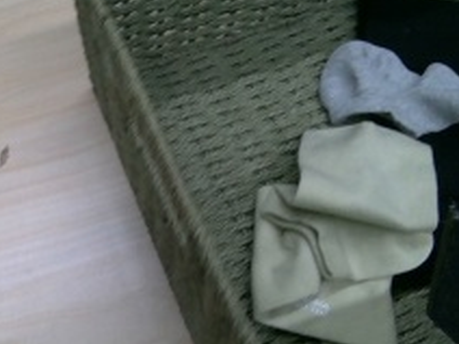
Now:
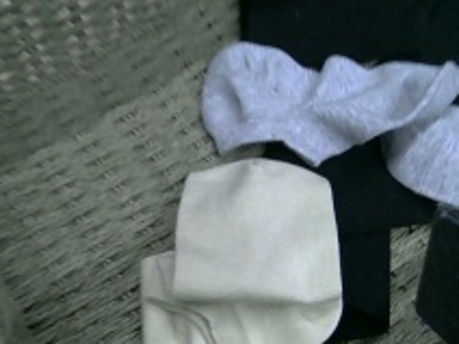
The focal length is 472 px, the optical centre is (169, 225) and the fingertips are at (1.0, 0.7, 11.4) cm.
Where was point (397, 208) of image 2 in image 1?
out of view
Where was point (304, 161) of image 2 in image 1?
[407, 131]
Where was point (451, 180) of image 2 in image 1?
out of view
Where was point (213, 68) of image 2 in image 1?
[335, 54]
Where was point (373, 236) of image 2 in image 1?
out of view
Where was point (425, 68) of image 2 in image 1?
out of view
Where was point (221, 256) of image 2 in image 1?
[339, 178]
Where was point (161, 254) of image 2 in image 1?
[277, 184]
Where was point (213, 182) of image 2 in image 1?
[328, 135]
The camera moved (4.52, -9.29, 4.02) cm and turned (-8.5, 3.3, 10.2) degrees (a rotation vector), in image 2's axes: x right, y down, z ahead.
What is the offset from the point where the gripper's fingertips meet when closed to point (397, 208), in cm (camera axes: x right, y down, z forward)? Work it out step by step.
Match in image 1: out of view, so can't triangulate
Estimated depth ≈ 25.3 cm
Right of the camera = (x − centre x) × depth / focal length = (397 − 169) × 25.3 / 472 = 12.2 cm
Down from the camera = (y − centre y) × depth / focal length = (208 − 225) × 25.3 / 472 = -0.9 cm
Offset = (right, down, depth) − fingertips = (12.2, -0.9, 25.3) − (1.0, 0.7, 11.4) = (11.2, -1.6, 13.9) cm
Is that point where the fingertips would close? no
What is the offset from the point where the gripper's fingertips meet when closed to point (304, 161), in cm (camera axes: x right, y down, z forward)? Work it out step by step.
Match in image 1: (407, 131)
Lens distortion: small
Without the rotation = (407, 131) rotated by (8.5, -3.3, -10.2) degrees = (357, 19)
Shift in y = 19 − 161 = -142 px
Pixels from centre = 19 − 225 = -206 px
Depth = (focal length × move down − pixels from centre × move ahead) / shift = (472 × (-9.29) − (-206) × 4.02) / (-142) = (-4384.88 − (-828.12)) / (-142) = -3556.76 / (-142) = 25.0 cm
Right of the camera = (x − centre x) × depth / focal length = (304 − 169) × 25.0 / 472 = 7.2 cm
Down from the camera = (y − centre y) × depth / focal length = (161 − 225) × 25.0 / 472 = -3.4 cm
Offset = (right, down, depth) − fingertips = (7.2, -3.4, 25.0) − (1.0, 0.7, 11.4) = (6.2, -4.1, 13.6) cm
Is that point where the fingertips would close? no
